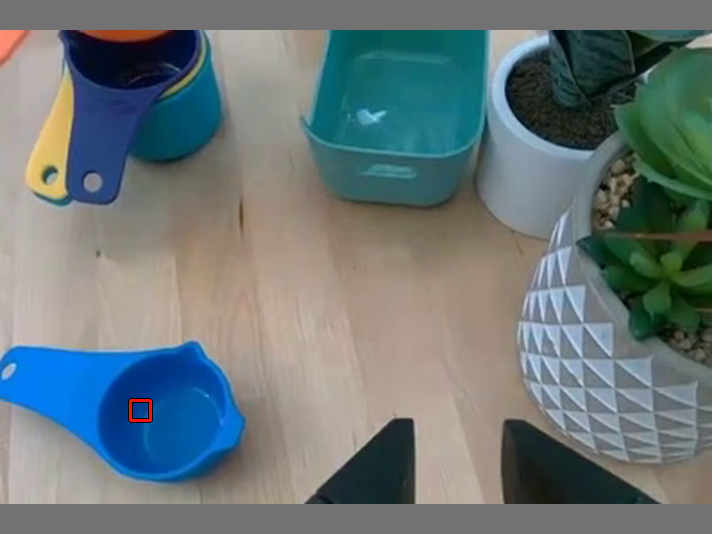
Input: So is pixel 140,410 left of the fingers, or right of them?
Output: Confirmed: left.
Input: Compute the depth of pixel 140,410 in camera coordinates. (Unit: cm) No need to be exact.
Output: I'd say 30cm.
